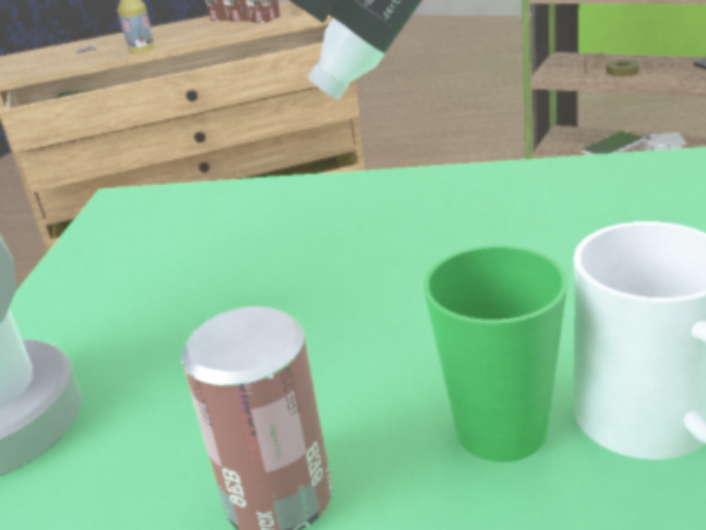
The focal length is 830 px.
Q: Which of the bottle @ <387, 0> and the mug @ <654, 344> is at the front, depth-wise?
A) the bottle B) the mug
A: B
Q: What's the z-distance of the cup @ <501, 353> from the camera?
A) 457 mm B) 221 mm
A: A
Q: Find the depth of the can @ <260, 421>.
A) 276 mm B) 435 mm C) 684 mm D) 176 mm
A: B
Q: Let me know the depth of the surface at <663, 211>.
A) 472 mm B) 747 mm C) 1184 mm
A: B
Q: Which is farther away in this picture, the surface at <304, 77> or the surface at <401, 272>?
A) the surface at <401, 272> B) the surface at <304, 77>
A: B
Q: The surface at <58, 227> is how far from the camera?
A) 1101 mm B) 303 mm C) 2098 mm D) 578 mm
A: C
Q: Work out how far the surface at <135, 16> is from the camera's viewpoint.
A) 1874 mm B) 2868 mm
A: A
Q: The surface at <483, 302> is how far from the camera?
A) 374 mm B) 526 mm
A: B
